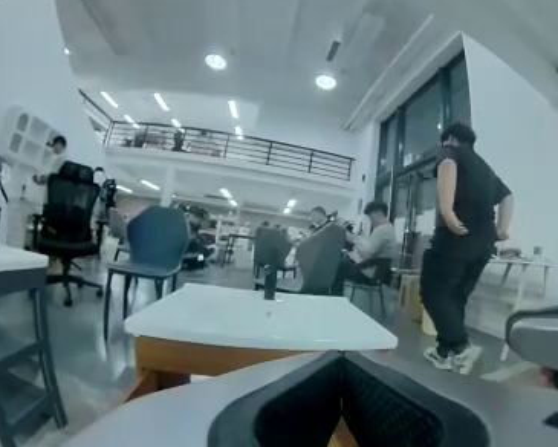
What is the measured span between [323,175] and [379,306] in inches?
174.09

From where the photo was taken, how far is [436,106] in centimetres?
354.8

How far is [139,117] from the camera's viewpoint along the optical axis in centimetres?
589.9

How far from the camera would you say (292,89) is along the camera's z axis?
570.1 centimetres

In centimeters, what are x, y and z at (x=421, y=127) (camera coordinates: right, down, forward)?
(283.2, -206.3, 399.2)

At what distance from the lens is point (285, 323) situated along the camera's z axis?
0.538m

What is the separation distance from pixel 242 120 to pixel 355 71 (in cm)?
316.1

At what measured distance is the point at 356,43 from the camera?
3.952 metres

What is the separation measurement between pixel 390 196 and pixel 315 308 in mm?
4744

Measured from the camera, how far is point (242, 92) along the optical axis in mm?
6017

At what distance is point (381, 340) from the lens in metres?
0.447

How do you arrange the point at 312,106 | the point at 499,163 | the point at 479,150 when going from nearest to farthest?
the point at 499,163 → the point at 479,150 → the point at 312,106

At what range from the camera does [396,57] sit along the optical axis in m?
3.736

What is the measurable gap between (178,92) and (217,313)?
6.948m

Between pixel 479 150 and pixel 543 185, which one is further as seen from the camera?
pixel 479 150

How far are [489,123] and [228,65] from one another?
5565 mm

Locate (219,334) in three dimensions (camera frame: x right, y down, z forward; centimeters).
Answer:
(-12.6, 21.8, 44.1)

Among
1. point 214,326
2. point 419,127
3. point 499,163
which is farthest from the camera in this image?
point 419,127

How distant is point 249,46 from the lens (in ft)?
14.922

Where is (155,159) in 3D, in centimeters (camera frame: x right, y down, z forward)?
(-314.5, -158.2, 569.4)

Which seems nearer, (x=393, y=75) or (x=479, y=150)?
(x=479, y=150)

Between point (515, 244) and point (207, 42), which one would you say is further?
point (207, 42)

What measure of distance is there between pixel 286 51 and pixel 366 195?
12.705ft
